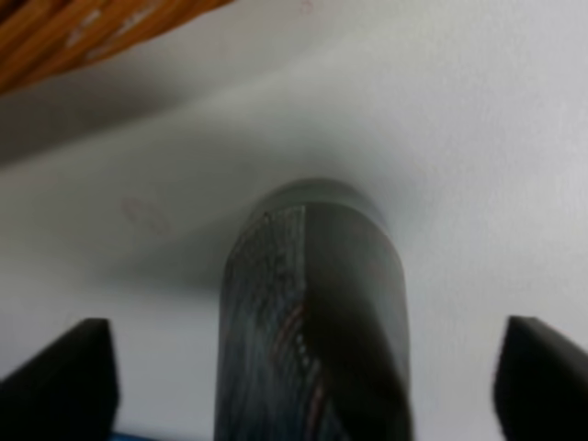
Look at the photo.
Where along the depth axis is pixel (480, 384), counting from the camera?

18.8cm

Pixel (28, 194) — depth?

18.0cm

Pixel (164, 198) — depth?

17.7cm

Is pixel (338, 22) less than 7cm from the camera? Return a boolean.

false

